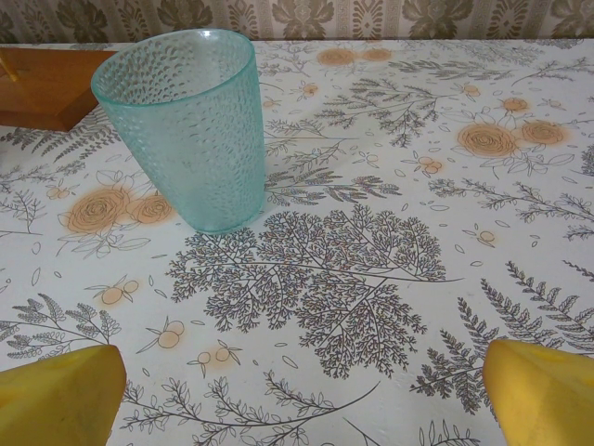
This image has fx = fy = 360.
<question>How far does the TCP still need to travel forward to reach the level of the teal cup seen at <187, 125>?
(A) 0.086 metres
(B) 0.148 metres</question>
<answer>A</answer>
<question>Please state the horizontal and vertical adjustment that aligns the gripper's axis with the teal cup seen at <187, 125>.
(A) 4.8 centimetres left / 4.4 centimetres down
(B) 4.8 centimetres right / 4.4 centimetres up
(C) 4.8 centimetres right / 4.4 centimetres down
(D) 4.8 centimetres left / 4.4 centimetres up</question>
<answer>D</answer>
